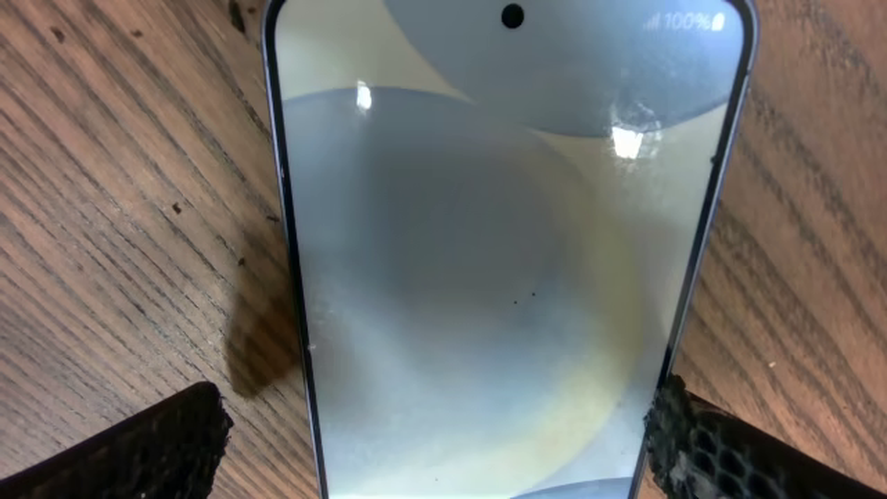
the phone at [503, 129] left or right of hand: right
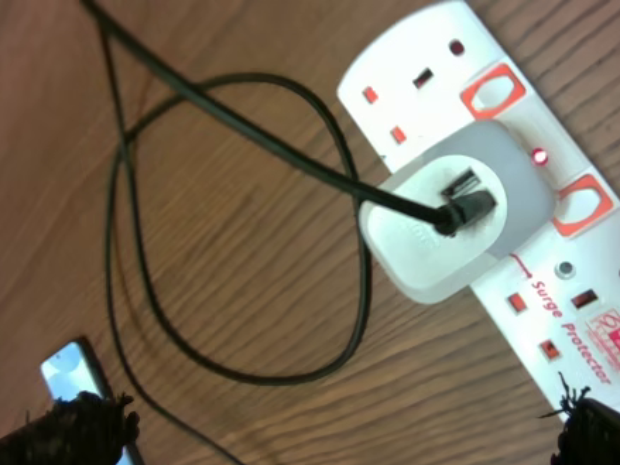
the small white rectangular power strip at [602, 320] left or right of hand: right
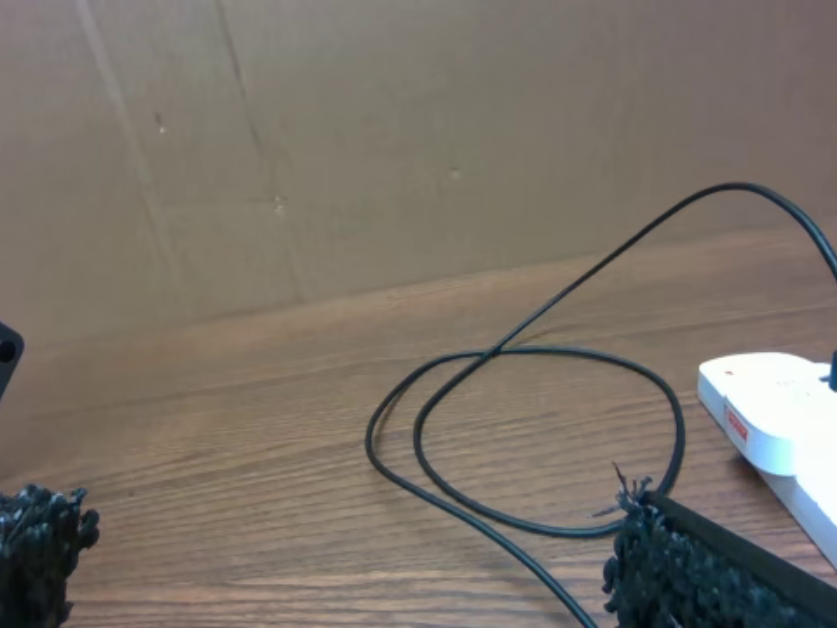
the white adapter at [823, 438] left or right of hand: right
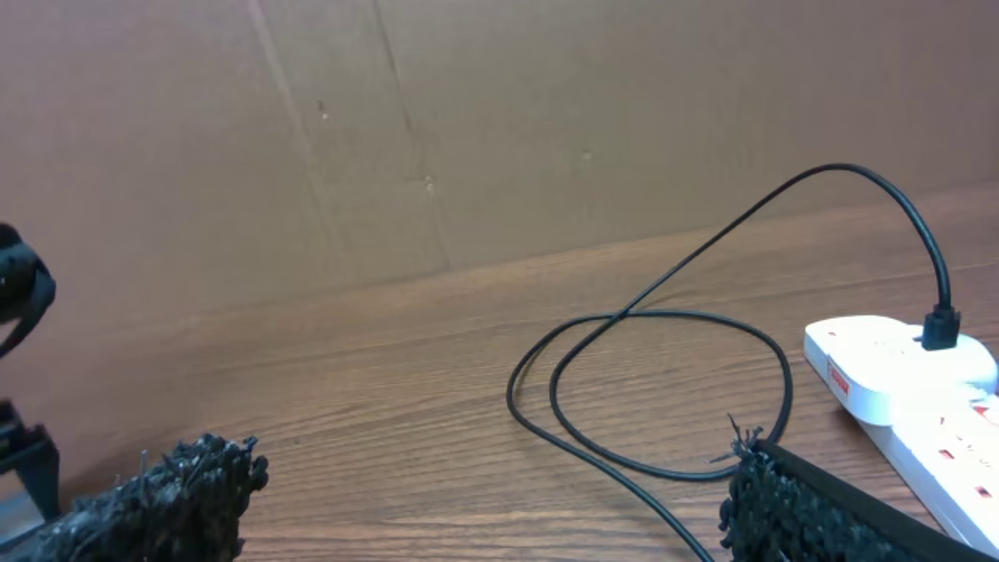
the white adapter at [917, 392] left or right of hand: right
